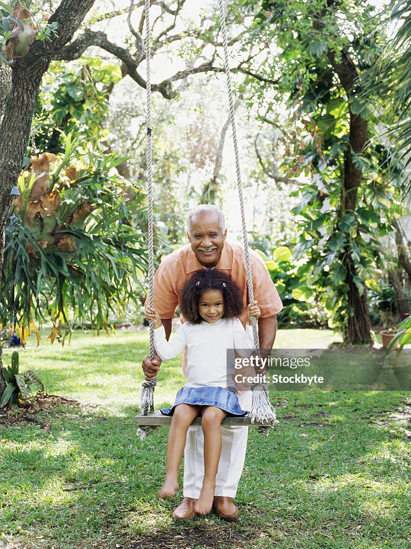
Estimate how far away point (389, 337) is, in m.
8.75
